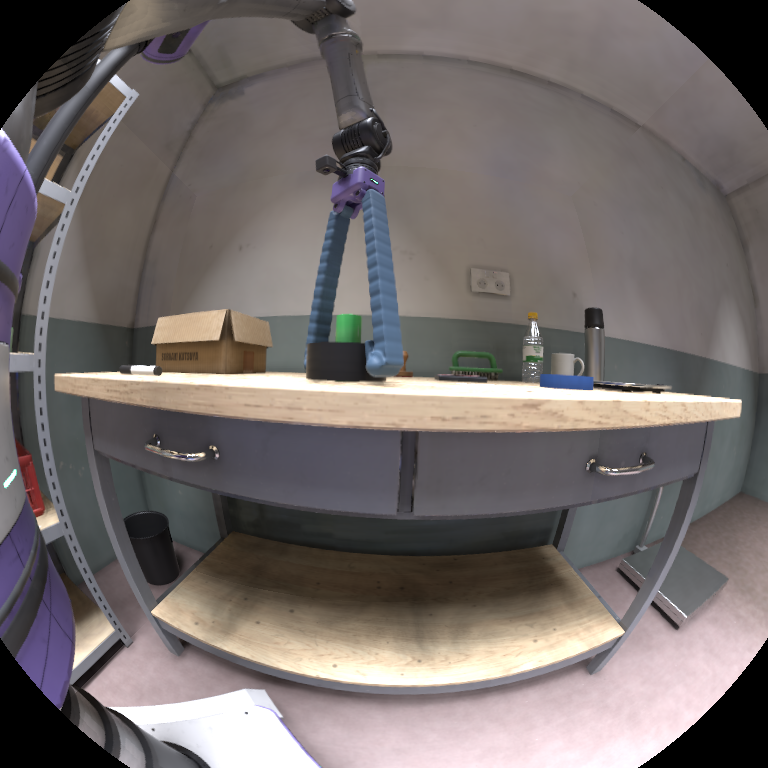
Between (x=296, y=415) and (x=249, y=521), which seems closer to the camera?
(x=296, y=415)

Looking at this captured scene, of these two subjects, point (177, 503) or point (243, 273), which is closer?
point (243, 273)

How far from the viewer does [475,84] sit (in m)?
0.810

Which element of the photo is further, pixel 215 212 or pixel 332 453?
pixel 215 212

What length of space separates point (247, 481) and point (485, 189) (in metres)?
1.196

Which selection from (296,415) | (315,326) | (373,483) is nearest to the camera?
(296,415)

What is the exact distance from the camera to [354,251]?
89.5cm

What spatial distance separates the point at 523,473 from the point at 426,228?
2.886 ft

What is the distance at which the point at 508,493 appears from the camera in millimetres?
312

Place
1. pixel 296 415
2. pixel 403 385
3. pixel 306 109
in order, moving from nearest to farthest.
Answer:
pixel 296 415
pixel 403 385
pixel 306 109

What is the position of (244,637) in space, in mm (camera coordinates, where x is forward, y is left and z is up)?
(426, 352, -640)

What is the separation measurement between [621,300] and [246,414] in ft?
4.473

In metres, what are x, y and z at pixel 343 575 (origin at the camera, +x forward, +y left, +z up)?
(0.758, 0.133, -0.631)

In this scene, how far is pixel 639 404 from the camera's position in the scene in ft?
0.798

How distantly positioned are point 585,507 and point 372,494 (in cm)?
113.1

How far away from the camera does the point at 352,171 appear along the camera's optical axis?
344 millimetres

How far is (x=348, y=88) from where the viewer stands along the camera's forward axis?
0.292 metres

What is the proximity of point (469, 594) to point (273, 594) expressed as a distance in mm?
597

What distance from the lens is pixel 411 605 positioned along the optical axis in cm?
62.6

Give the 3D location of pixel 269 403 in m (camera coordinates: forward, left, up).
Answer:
(0.263, 0.115, -0.020)

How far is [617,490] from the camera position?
0.998 feet

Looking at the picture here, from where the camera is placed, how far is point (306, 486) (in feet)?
1.062

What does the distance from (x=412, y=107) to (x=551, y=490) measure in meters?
1.552
